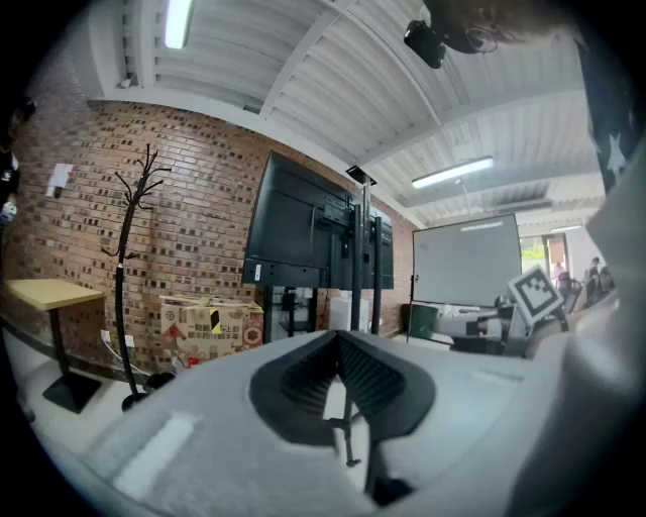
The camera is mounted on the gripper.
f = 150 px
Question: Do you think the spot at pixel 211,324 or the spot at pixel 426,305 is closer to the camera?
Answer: The spot at pixel 211,324

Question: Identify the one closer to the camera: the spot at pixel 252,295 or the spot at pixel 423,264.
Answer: The spot at pixel 252,295

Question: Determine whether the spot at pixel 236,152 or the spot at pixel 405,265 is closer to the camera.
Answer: The spot at pixel 236,152

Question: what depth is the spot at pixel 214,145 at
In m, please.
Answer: Approximately 0.955 metres

